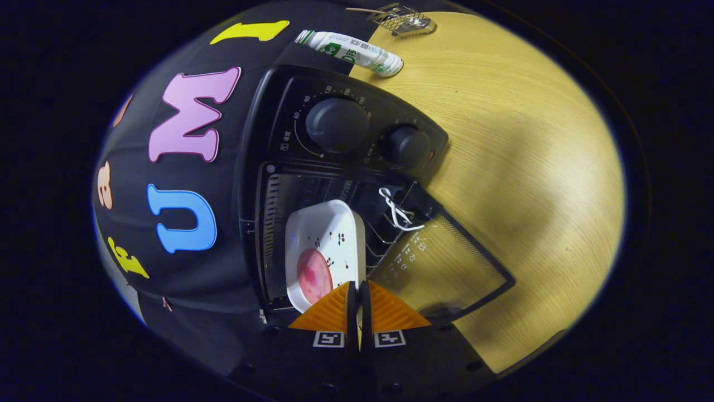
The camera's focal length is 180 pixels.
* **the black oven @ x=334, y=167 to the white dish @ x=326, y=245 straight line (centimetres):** 10.3
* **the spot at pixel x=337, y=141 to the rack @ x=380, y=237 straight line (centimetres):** 15.0
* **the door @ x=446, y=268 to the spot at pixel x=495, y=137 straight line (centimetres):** 17.4
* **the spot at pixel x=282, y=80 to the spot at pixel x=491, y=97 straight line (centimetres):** 20.2
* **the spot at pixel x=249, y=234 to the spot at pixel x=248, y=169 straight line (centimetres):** 5.9
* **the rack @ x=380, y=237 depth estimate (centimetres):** 21.5
